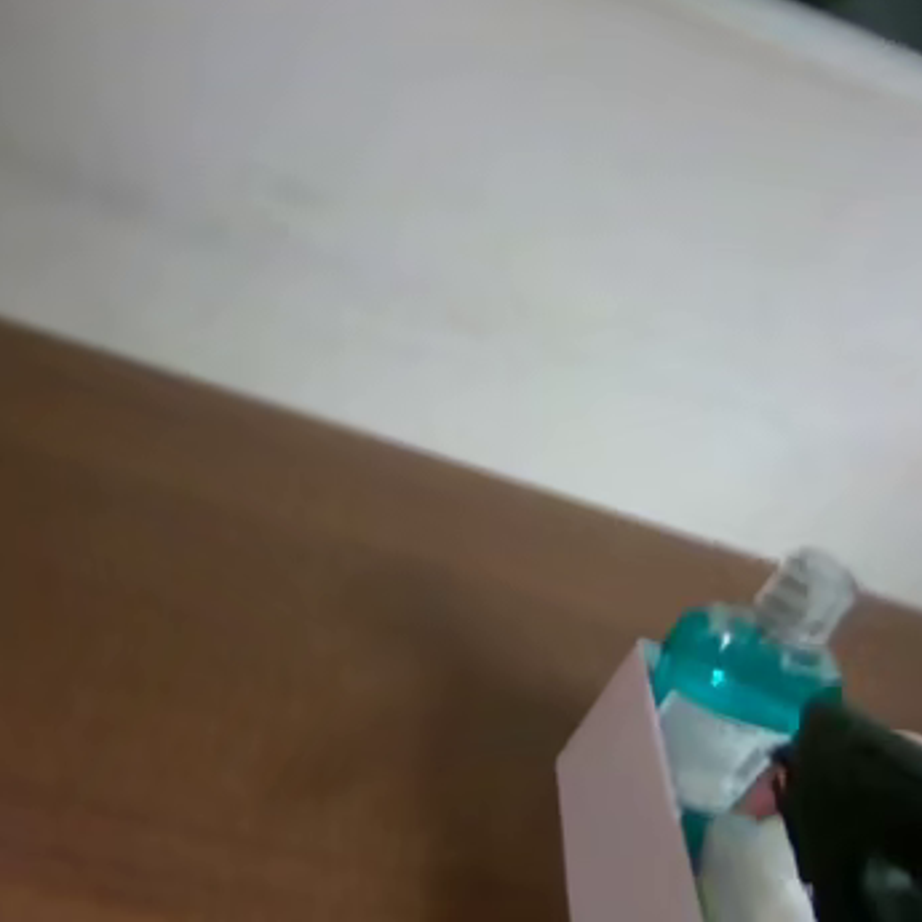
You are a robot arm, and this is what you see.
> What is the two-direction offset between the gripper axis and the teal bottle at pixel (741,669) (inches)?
6.2 inches to the right and 7.0 inches down
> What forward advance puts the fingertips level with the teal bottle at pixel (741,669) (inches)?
8.6 inches
